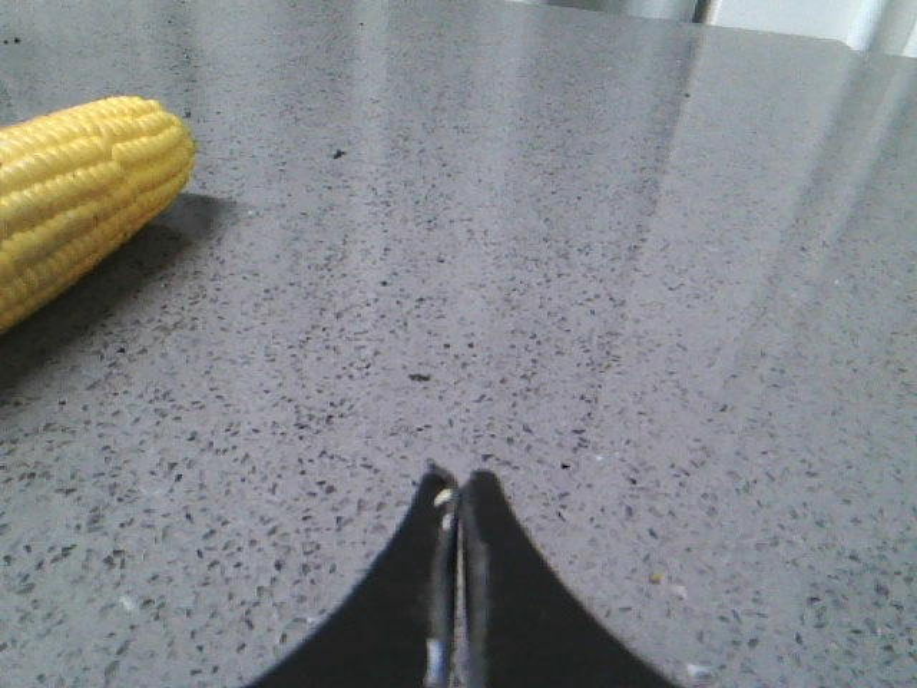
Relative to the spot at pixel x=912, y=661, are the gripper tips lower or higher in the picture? higher
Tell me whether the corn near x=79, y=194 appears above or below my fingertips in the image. above
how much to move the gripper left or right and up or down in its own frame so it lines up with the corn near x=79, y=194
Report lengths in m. 0.108 m to the left, 0.036 m up
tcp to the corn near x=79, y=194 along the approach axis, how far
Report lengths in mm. 103 mm
